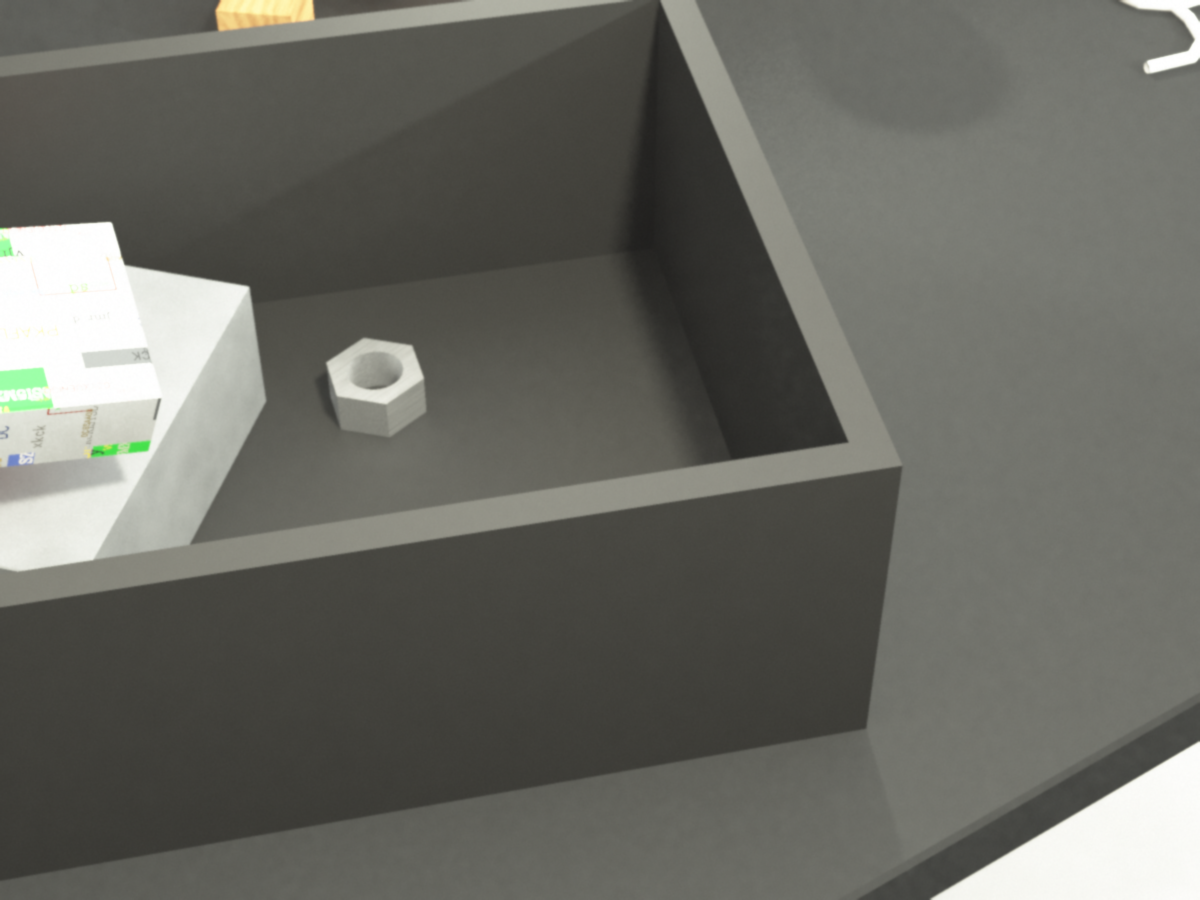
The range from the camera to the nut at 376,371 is 806 mm.
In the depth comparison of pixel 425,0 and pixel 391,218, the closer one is pixel 391,218.
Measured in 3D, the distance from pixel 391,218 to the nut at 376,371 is 64 mm.
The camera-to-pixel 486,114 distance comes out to 806 mm.
